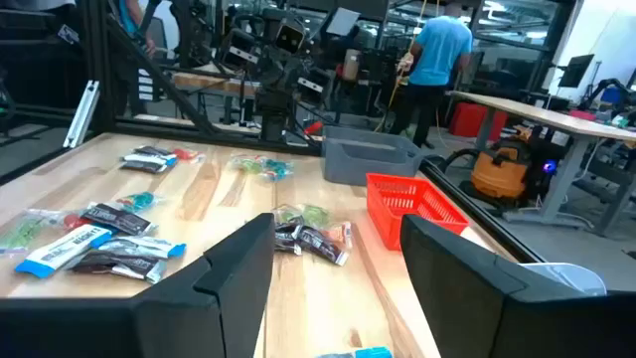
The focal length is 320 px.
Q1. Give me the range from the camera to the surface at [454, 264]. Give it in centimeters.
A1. Roughly 7.6 centimeters.

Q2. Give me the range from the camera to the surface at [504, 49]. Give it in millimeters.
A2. Roughly 4501 millimeters.

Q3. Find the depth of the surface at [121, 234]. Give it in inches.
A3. Roughly 14.5 inches.

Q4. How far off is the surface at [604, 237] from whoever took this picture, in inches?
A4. Roughly 103.2 inches.

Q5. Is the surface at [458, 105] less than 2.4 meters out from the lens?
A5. No.

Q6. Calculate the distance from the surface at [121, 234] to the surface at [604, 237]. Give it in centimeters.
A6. Roughly 345.7 centimeters.

